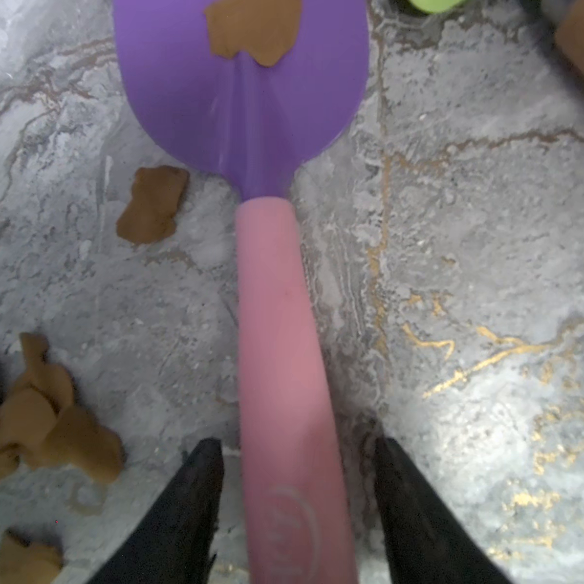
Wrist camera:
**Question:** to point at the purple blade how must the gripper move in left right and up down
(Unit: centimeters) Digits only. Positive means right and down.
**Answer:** -1.8, -8.5

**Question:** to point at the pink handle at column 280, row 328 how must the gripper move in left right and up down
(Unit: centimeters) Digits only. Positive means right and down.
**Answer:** -0.5, -4.1

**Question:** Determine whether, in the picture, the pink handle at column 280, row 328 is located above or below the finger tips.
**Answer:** above

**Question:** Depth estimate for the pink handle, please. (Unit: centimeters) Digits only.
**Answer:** 8.0

